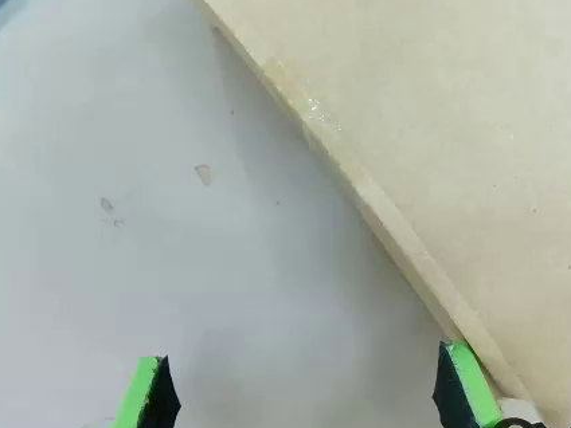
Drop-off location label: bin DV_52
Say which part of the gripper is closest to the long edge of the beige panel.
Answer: The right green-tipped finger is right next to the panel's edge.
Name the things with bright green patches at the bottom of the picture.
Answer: Gripper fingers
how far away is the point at column 401, row 413 from the camera in this shot
Tell me briefly.
Answer: 226 mm or so.
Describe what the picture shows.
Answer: A gripper with black and green fingers is over a pale, slightly marked surface, beside a flat beige panel with a straight edge running diagonally.
what is distance of the spot at column 481, row 86 to the camera
Tell me briefly.
Answer: Somewhere near 143 mm.
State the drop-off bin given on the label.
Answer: The drop-off bin is DV_52.
Check which of the point at column 27, row 81 and the point at column 462, row 238 is farther from the camera. Tell me briefly.
Answer: It's the point at column 27, row 81.
The point at column 216, row 366 is how far from the spot at column 481, row 86? Tell me briefly.
Answer: Straight line: 184 mm.
